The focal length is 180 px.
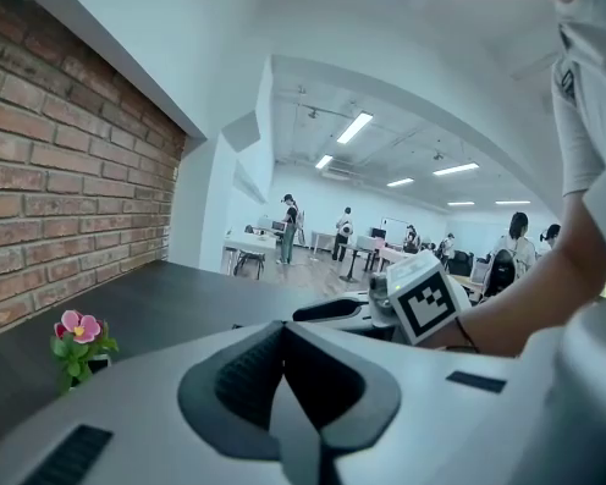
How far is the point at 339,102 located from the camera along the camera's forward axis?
2.505 metres

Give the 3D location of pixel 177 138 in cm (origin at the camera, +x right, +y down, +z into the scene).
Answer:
(-61.8, -52.1, 71.2)

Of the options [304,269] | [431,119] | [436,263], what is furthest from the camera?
[304,269]

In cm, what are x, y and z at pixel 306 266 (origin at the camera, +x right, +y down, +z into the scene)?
(7.5, 56.5, 425.3)

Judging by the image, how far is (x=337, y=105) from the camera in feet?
8.542

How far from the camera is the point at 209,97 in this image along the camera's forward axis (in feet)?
2.206

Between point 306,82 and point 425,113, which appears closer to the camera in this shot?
point 425,113

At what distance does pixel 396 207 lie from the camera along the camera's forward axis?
460.1cm

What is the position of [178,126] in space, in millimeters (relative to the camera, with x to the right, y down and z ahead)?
(-602, -576, 686)

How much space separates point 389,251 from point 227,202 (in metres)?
3.770

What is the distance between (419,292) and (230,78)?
121.9cm

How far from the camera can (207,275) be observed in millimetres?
783

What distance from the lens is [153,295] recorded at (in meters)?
0.494

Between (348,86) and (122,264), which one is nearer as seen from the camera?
(122,264)

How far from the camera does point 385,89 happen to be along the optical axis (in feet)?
3.457

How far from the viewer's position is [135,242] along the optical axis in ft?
1.882

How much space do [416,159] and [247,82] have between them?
14.296 feet

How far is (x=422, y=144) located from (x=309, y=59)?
10.871 feet

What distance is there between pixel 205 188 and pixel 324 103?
2818 millimetres

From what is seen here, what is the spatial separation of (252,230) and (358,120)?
2.836 metres

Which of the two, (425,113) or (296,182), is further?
(296,182)

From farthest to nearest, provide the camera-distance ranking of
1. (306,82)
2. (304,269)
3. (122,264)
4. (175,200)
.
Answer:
(304,269) → (306,82) → (175,200) → (122,264)

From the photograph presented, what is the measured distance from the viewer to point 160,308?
45.0 centimetres
